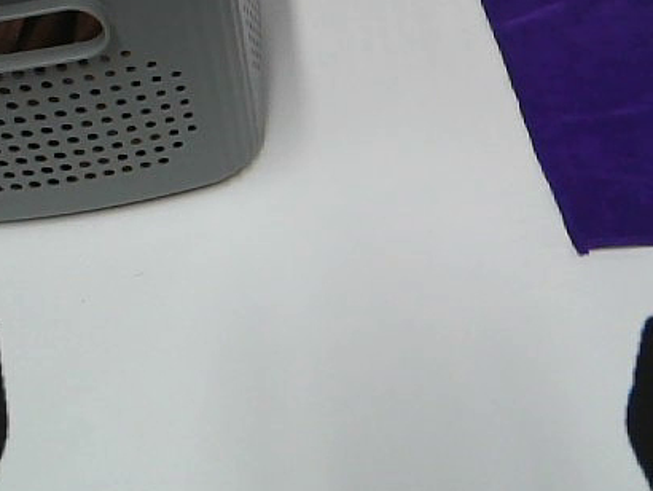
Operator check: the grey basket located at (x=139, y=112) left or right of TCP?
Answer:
Left.
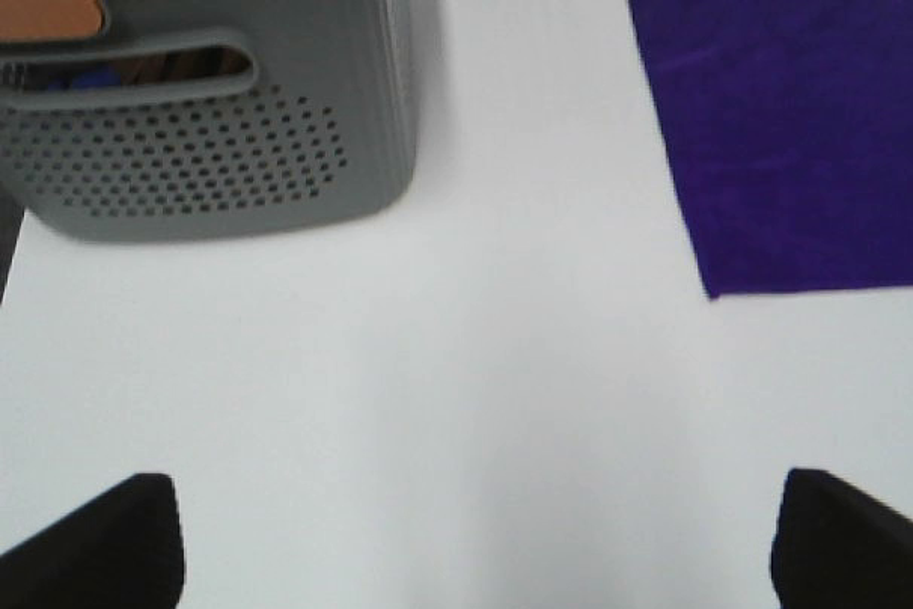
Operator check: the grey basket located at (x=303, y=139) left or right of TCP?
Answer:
Left.
